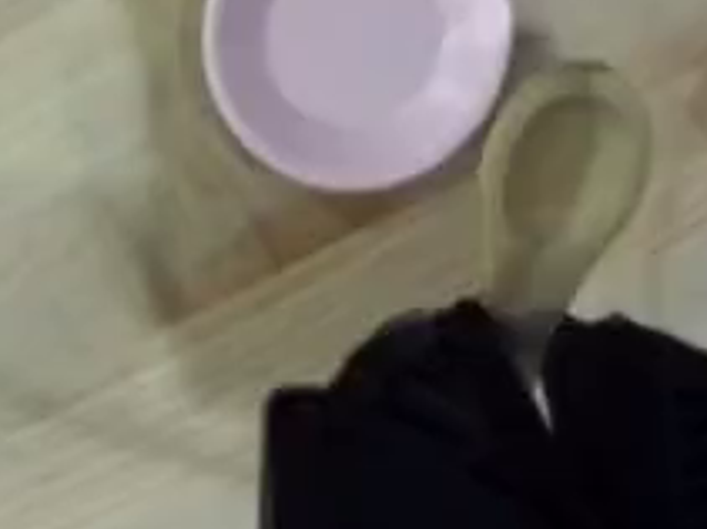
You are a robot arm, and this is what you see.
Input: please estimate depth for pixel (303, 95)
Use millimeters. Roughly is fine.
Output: 320
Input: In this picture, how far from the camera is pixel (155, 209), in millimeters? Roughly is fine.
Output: 328
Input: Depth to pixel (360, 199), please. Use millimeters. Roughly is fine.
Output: 336
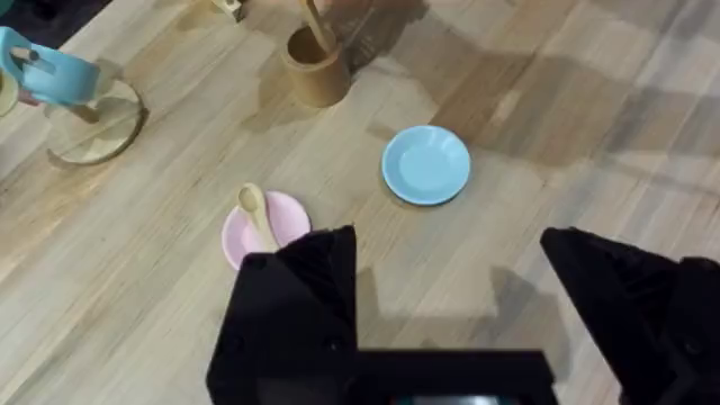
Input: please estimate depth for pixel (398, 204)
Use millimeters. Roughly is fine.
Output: 372
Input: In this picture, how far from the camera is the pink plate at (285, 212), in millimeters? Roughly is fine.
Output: 372
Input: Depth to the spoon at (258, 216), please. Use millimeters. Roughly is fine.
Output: 363
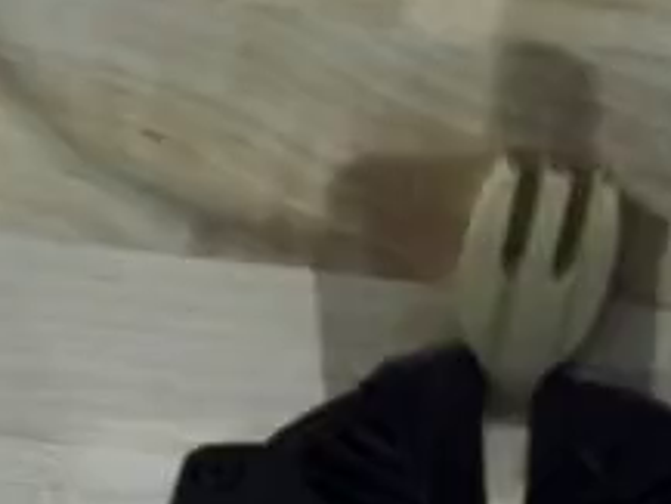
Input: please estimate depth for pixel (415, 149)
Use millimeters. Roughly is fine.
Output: 183
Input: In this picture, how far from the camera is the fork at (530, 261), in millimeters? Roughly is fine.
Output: 197
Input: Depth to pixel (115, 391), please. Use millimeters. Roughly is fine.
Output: 218
